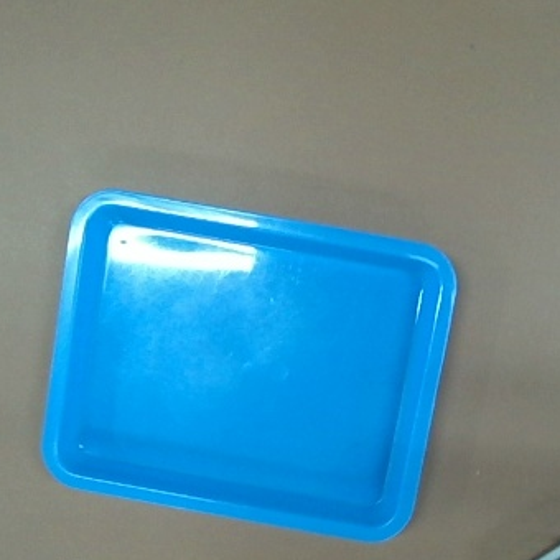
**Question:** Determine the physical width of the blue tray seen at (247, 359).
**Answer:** About 0.332 metres

